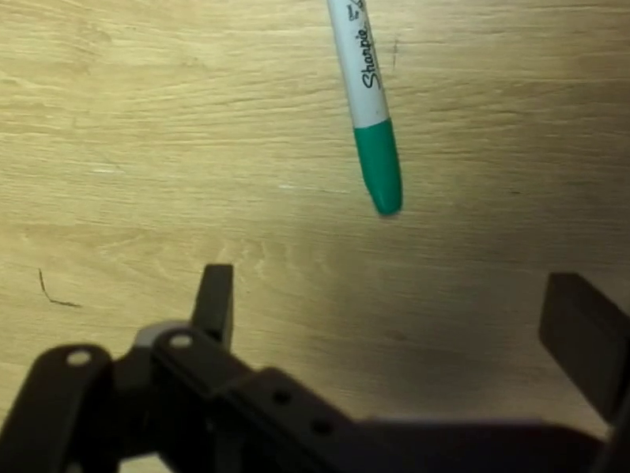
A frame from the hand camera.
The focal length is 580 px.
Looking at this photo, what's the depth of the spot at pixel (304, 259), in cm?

Its depth is about 36.8 cm.

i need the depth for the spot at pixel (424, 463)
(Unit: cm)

8.2 cm, roughly.

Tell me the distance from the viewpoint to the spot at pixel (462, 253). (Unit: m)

Approximately 0.350 m.

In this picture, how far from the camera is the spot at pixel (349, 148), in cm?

That's 33.4 cm.

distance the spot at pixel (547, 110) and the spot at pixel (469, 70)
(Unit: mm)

roughly 45 mm

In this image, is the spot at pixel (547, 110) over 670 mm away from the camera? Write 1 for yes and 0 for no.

0

